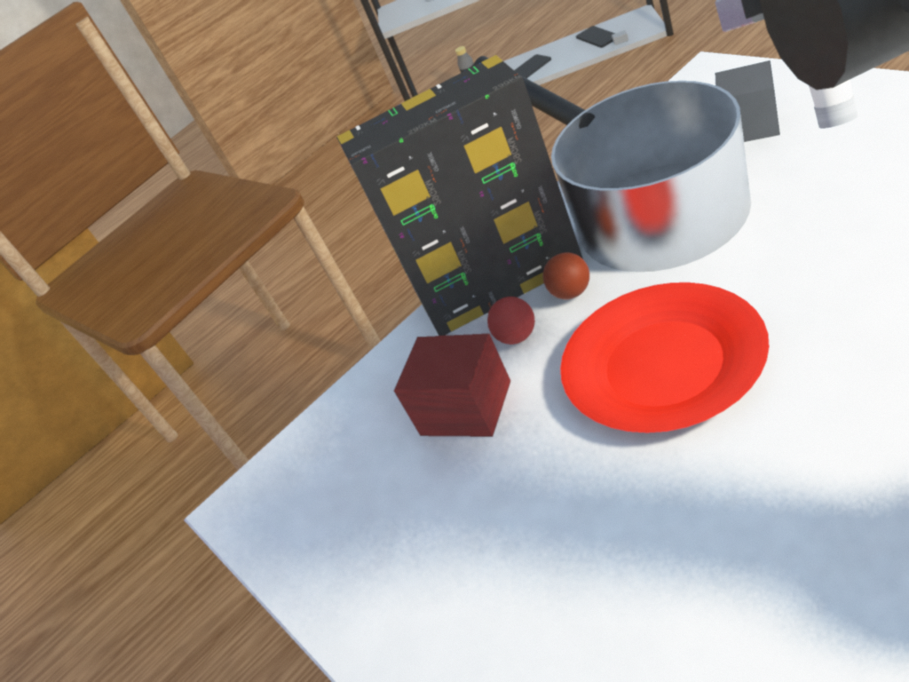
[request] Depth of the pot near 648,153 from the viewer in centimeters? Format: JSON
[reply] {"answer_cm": 88.2}
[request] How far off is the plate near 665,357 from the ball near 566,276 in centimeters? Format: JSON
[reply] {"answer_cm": 12.2}
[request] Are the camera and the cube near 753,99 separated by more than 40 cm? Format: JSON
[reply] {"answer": true}
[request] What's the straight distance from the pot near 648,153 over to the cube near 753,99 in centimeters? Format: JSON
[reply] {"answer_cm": 11.1}
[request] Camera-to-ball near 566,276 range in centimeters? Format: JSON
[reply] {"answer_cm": 76.8}
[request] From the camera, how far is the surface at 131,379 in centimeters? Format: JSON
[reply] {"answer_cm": 207.1}
